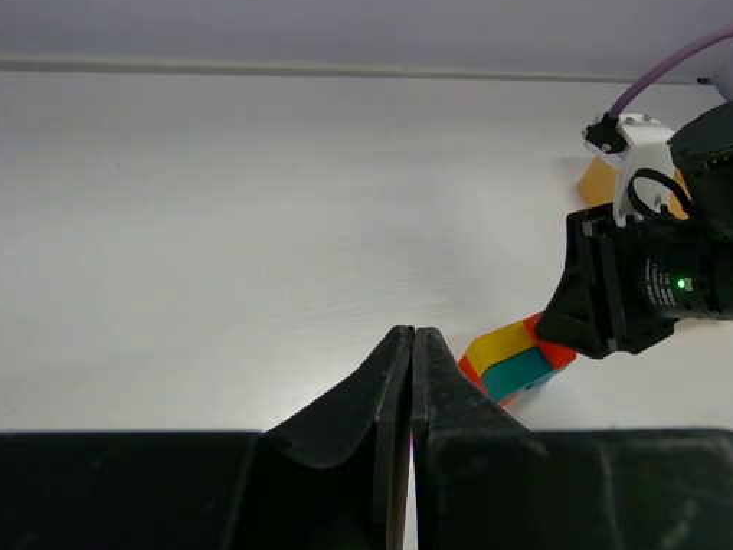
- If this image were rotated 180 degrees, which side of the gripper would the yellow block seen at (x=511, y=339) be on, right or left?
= left
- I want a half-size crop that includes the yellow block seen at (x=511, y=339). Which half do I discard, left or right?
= left
